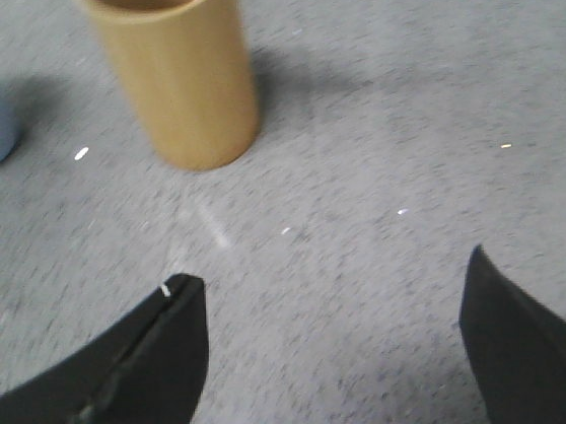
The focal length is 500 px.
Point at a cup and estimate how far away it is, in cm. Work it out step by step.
Location: (174, 46)
Edges: (117, 76), (238, 12)
Apparent size = √((238 - 117)² + (76 - 12)²) = 137 px
Real size ≈ 7.5 cm
Distance from the camera = focal length × real size / apparent size = 500 × 7.5 / 137 = 27.4 cm
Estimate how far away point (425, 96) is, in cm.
37.6
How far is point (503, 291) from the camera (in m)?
0.10
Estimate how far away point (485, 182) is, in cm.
33.3
